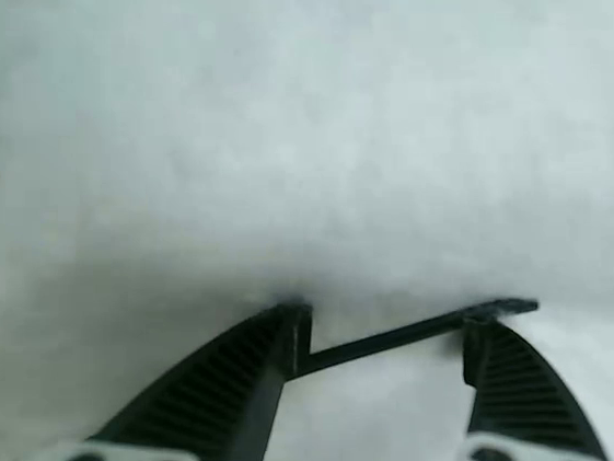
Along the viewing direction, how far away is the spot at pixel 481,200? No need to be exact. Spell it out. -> One hundred eighteen millimetres
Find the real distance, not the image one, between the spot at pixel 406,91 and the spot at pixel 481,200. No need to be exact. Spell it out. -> Thirty-one millimetres
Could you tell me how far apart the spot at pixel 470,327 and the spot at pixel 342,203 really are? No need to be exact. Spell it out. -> Forty-two millimetres
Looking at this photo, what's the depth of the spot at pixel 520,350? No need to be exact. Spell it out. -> One hundred three millimetres
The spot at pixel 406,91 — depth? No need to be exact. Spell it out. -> One hundred fourteen millimetres
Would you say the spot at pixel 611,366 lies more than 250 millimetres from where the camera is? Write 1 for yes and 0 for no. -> 0
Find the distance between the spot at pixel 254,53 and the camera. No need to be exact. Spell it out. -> One hundred fifteen millimetres
